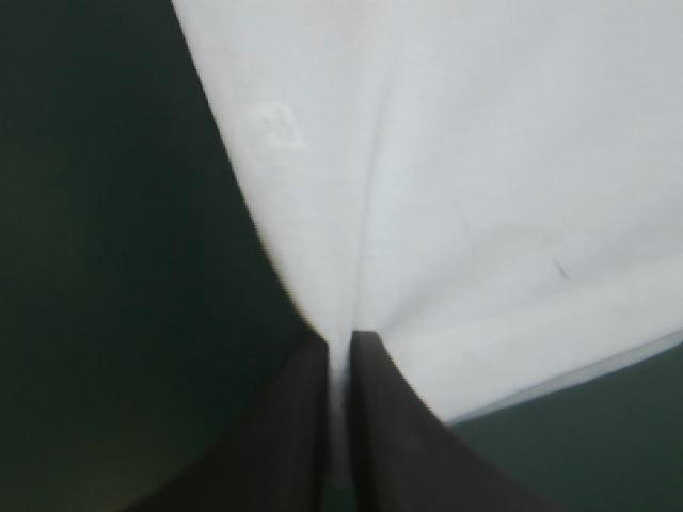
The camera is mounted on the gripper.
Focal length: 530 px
How far into the scene is point (502, 484), counting from the camera (cm)?
6.4 cm
Pick the nearer of point (287, 382) and point (274, 453).
point (274, 453)
What distance separates point (307, 454) from the camera (cm)?
7.5 cm
Please estimate how far point (508, 488) lies from point (287, 382). In cm, please.
4.1 cm
